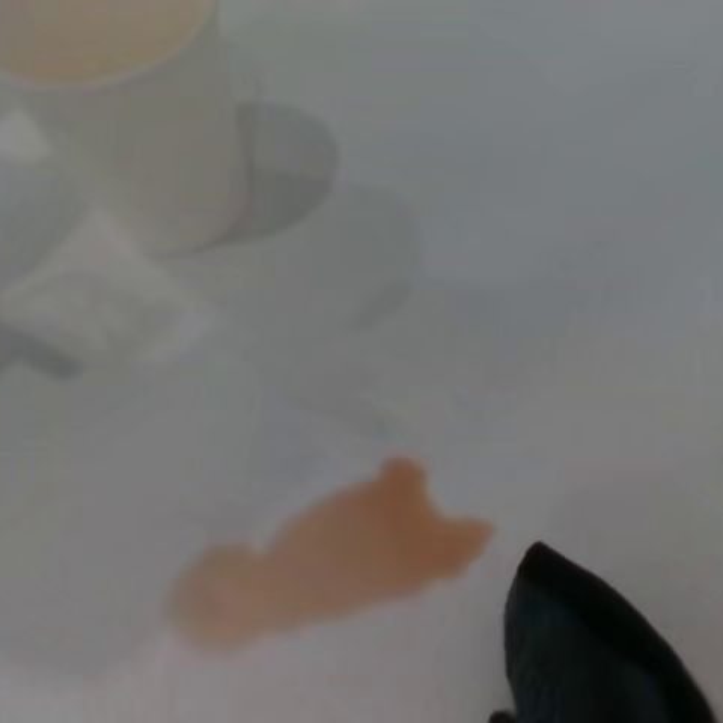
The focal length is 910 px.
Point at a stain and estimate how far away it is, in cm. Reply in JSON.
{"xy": [374, 543], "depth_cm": 26.3}
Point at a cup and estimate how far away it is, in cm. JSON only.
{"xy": [142, 131], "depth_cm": 27.3}
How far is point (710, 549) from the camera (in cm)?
24.9
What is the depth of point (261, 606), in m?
0.256
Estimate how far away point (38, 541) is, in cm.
27.8
